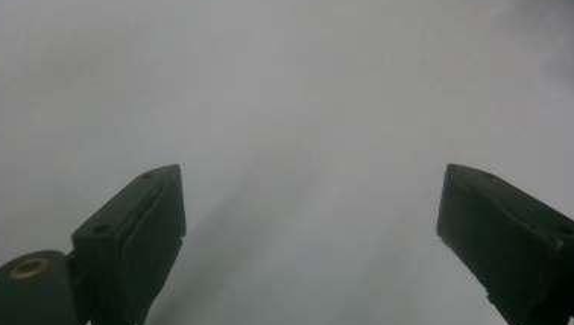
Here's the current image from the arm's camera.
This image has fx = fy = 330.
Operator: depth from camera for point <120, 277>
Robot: 6 centimeters
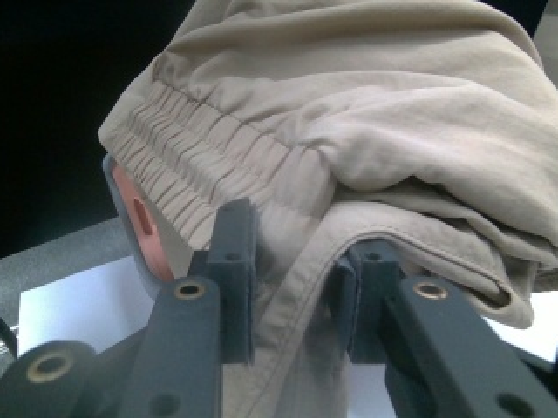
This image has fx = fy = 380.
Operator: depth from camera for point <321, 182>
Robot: 10 centimeters
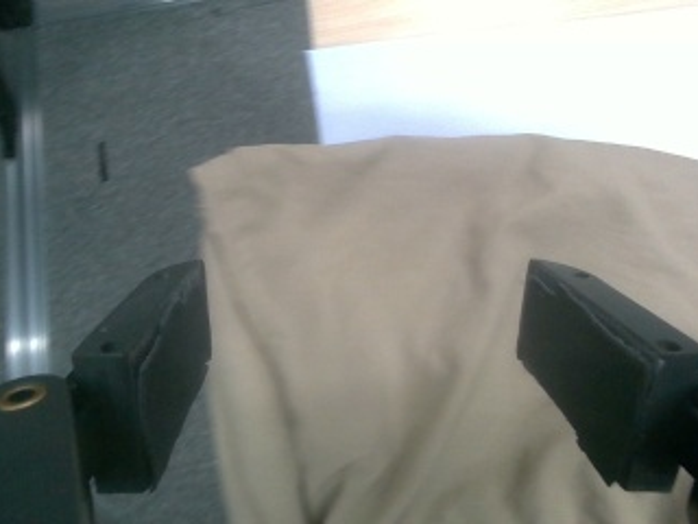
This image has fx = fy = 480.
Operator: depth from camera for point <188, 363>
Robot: 9 centimeters
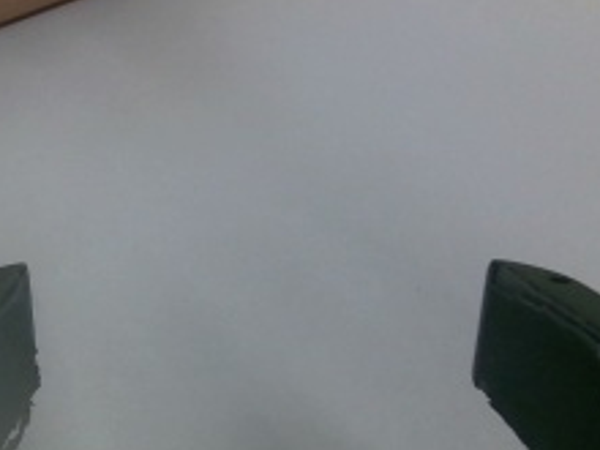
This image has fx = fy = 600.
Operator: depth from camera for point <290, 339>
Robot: 18 centimeters
